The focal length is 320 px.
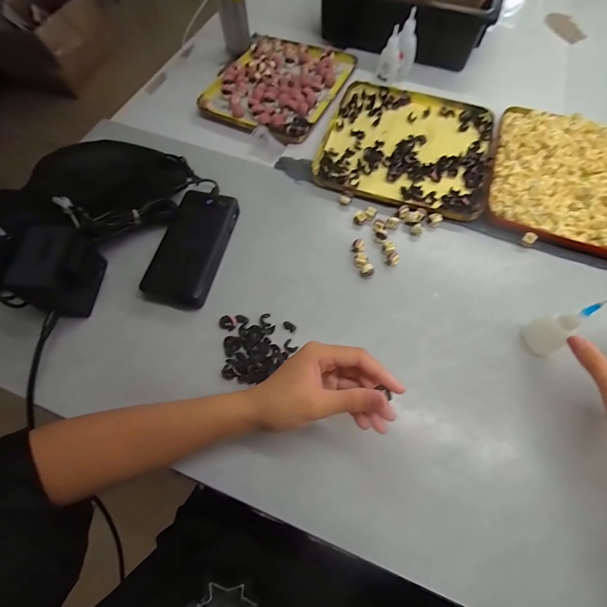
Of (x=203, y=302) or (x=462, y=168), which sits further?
(x=462, y=168)

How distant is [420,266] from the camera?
40.9cm

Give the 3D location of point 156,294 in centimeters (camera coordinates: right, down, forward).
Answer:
(-17.2, -1.1, 37.3)

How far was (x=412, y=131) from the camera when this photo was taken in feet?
1.671

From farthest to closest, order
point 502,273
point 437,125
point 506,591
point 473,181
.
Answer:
point 437,125
point 473,181
point 502,273
point 506,591

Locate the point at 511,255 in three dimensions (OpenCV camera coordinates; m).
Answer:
(0.272, -0.063, 0.417)

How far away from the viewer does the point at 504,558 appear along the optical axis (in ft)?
0.906

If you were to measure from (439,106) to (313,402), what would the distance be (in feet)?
1.745

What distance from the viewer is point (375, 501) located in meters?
0.292

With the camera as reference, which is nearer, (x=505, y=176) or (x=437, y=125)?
(x=505, y=176)

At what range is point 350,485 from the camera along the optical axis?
0.297m

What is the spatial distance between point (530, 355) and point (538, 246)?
15.0 centimetres

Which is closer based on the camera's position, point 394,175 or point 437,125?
point 394,175

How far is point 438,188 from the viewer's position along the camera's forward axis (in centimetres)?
45.6

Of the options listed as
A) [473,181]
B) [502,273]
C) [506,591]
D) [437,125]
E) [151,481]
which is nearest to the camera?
[506,591]

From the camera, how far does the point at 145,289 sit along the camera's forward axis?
37.3 cm

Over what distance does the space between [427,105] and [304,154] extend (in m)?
0.225

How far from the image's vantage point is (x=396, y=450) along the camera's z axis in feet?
1.009

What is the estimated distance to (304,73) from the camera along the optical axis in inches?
22.12

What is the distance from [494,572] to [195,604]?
27.2cm

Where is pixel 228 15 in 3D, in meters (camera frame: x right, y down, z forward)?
(-0.128, -0.496, 0.549)

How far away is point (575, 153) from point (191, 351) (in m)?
0.602

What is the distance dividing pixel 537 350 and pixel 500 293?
0.253 feet
